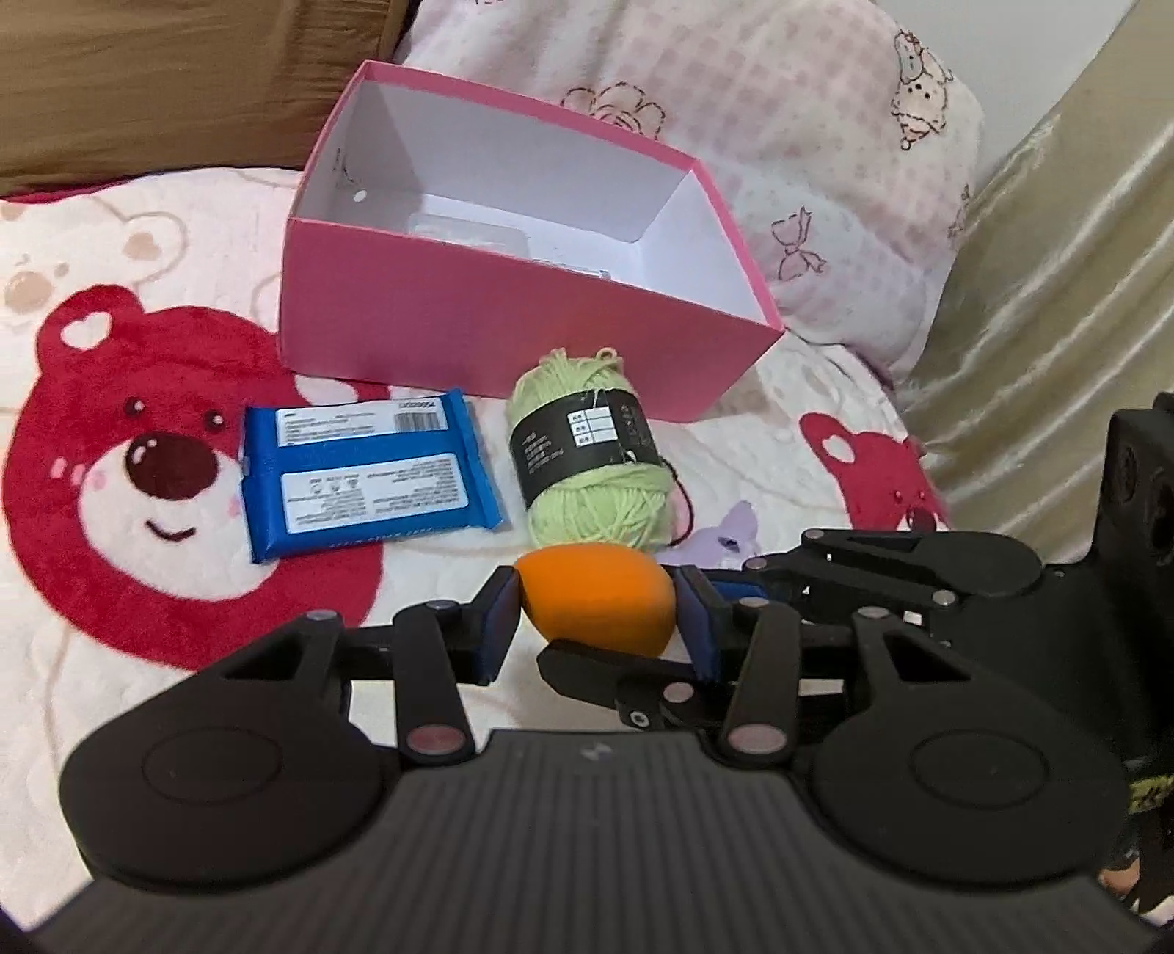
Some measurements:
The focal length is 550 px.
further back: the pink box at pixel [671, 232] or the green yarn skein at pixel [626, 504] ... The pink box.
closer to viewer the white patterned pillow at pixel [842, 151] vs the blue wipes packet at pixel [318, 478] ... The blue wipes packet.
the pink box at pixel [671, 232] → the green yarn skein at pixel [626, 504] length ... 11.5 inches.
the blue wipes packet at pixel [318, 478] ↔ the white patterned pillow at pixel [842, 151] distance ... 20.6 inches.
